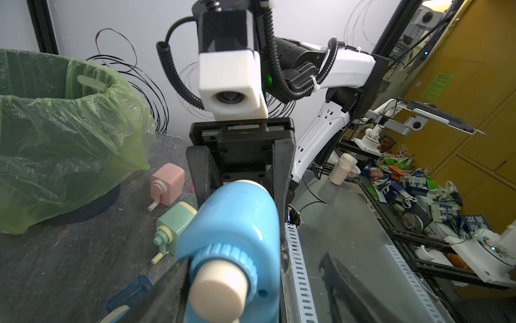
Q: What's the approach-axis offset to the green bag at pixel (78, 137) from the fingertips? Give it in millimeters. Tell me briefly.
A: 175mm from the fingertips.
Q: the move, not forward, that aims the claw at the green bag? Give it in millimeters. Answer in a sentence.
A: It needs 246mm left and 6mm up.
